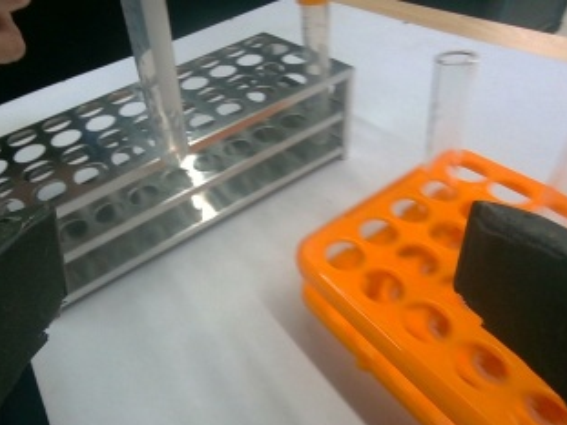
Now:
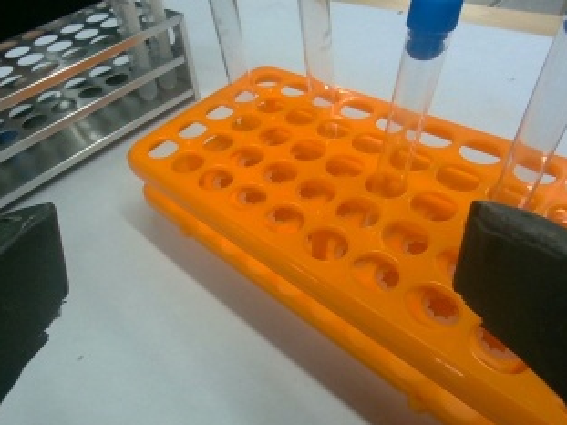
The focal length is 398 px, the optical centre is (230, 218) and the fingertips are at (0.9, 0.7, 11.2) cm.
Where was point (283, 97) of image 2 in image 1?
[488, 196]
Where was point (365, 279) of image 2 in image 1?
out of view
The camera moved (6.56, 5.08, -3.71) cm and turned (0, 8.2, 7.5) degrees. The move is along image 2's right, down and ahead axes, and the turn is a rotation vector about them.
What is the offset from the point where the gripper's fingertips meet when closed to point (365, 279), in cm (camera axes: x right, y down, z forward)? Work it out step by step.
Match in image 1: out of view, so can't triangulate
Depth by eye ≈ 14.9 cm
Right of the camera = (x - centre x) * depth / focal length = (365 - 230) * 14.9 / 398 = 5.1 cm
Down from the camera = (y - centre y) * depth / focal length = (279 - 218) * 14.9 / 398 = 2.3 cm
Offset = (right, down, depth) - fingertips = (5.1, 2.3, 14.9) - (0.9, 0.7, 11.2) = (4.2, 1.6, 3.7) cm
Between the fingers? no
